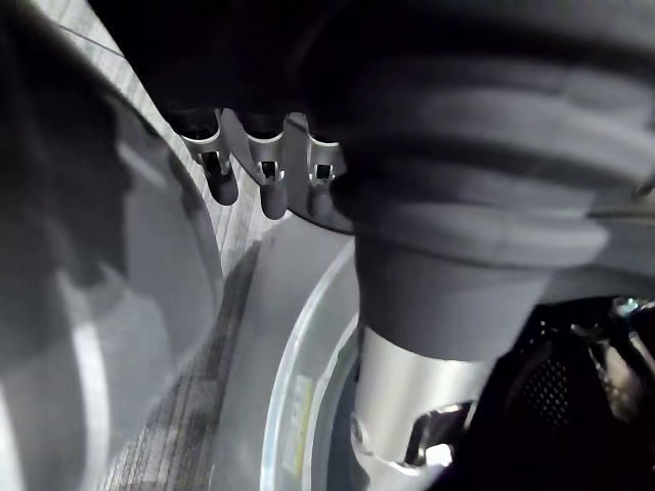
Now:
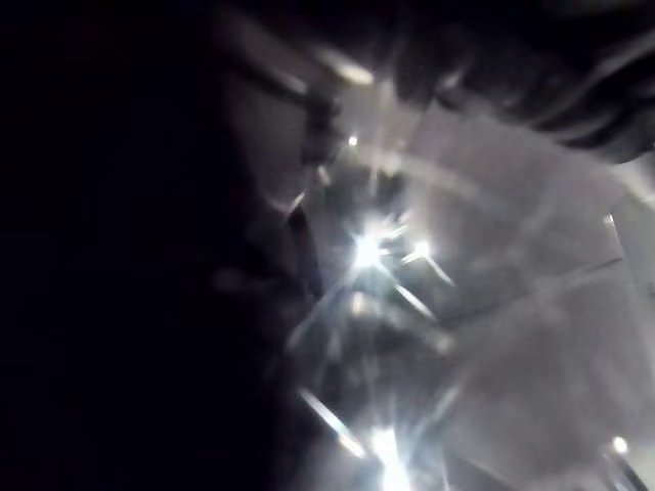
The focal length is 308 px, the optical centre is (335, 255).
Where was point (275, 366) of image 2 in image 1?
on the gripper
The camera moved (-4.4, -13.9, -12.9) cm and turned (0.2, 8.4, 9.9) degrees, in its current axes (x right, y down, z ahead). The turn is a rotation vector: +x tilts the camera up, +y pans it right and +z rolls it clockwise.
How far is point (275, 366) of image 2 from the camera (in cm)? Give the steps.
Match in image 1: it moves with the camera, so can't triangulate
Estimated depth ≈ 9.0 cm
